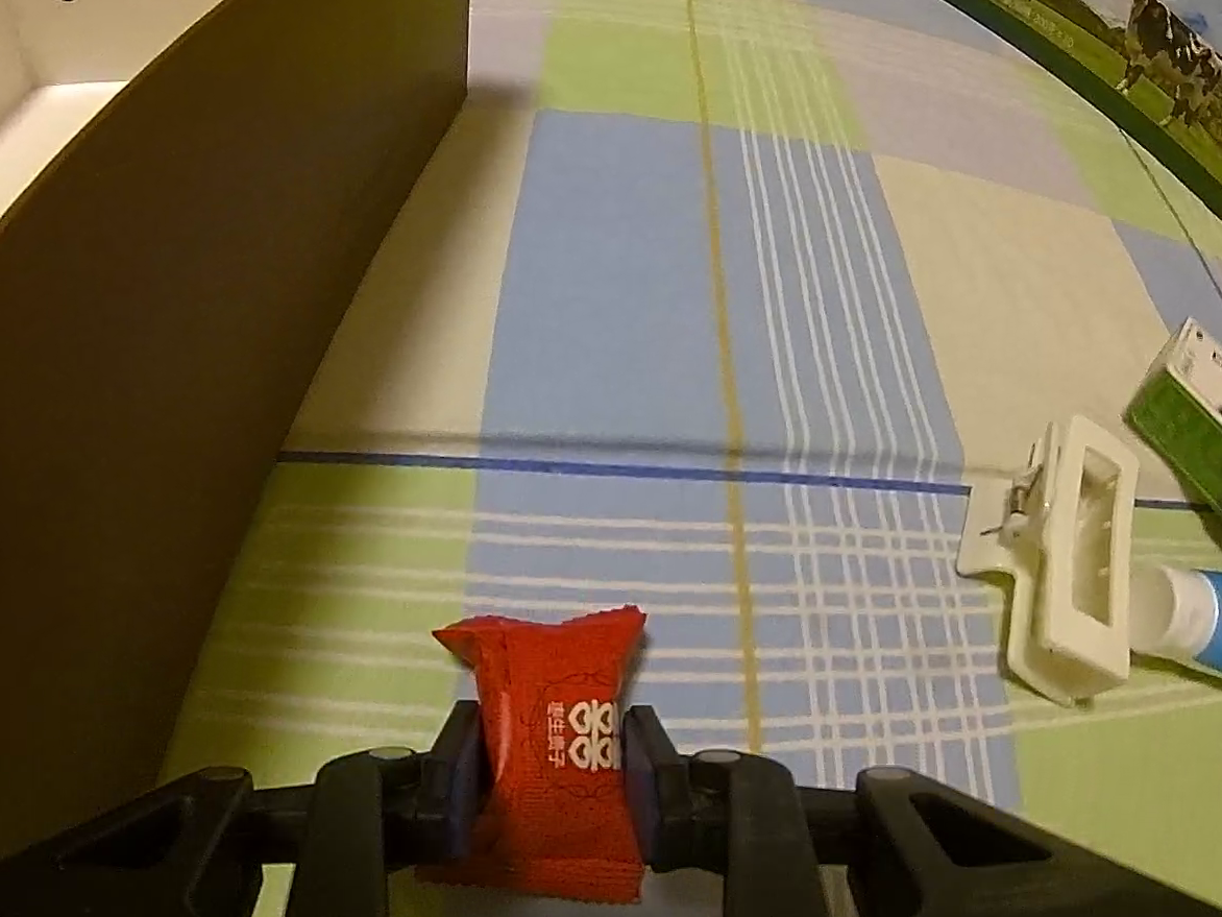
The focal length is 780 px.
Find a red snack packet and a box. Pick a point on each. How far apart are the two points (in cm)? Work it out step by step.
Red snack packet: pixel (552, 834), depth ≈ 13.1 cm
Box: pixel (1194, 409), depth ≈ 19.9 cm
Difference in the image plane ≈ 24.0 cm
Depth difference = 19.9 - 13.1 = 6.8 cm
Total distance = √(difference in the image plane² + depth difference²) = √(24.0² + 6.8²) = 24.9 cm
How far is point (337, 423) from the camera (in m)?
0.204
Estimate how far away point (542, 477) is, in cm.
20.1
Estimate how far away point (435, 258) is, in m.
0.236
